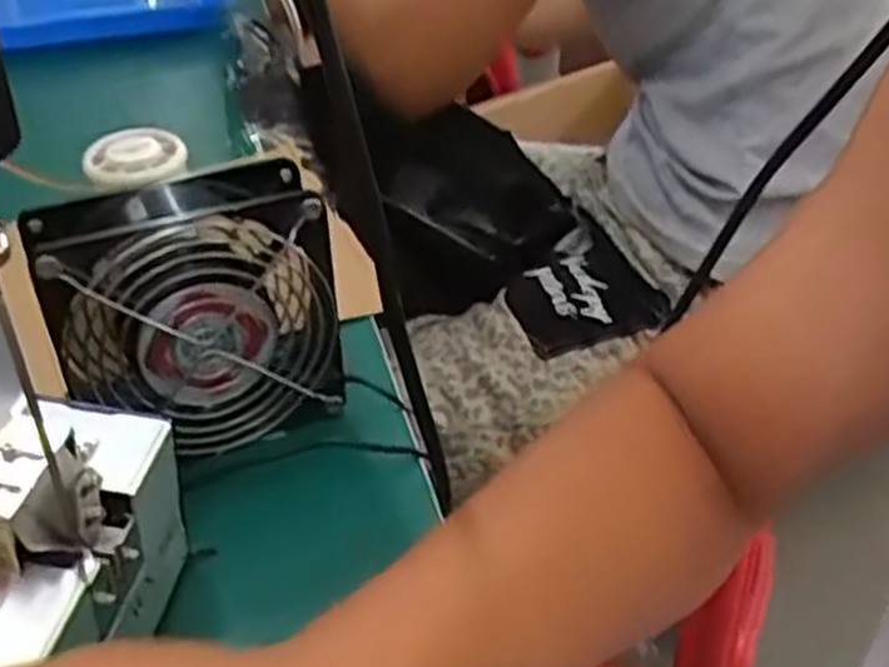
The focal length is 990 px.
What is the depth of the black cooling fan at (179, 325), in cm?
44.1
